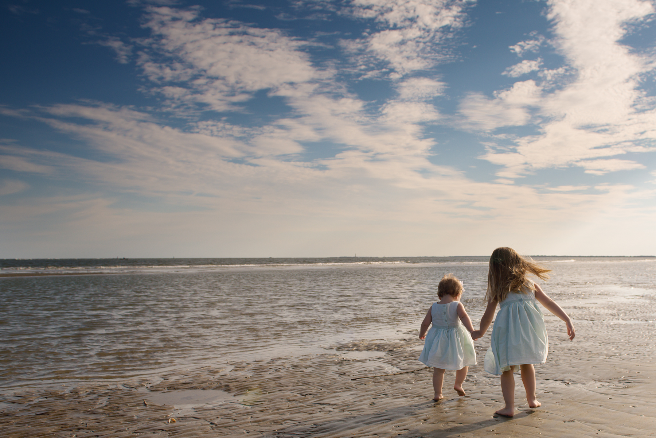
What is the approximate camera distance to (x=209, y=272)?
131ft

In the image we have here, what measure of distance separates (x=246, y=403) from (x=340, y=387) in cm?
130

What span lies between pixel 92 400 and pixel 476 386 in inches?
205

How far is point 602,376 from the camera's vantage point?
5.47 metres

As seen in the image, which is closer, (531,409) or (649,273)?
(531,409)

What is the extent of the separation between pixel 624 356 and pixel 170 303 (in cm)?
1404

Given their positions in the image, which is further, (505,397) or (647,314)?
(647,314)

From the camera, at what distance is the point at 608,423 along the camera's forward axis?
3803mm

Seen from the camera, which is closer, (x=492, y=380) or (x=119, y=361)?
(x=492, y=380)

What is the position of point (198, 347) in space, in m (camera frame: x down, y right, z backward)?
(2.74, -2.75, -8.21)

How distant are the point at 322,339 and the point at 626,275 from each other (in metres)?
33.6

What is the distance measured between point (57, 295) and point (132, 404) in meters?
16.3

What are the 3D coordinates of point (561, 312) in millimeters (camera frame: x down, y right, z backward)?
(1002, 2506, -4137)

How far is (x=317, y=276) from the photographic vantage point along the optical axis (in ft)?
107

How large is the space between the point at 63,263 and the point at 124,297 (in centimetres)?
7012

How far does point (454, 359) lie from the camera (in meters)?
4.71

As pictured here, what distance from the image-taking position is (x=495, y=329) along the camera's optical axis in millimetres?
4352

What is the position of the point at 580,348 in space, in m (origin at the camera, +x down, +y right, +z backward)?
(2.42, 4.71, -7.20)

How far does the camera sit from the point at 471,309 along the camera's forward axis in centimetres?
1324

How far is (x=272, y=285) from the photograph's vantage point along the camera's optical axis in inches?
910

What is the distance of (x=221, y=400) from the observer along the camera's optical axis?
5.07 metres

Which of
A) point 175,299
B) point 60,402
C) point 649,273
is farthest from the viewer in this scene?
point 649,273

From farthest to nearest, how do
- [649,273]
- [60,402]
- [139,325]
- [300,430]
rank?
[649,273] > [139,325] > [60,402] > [300,430]
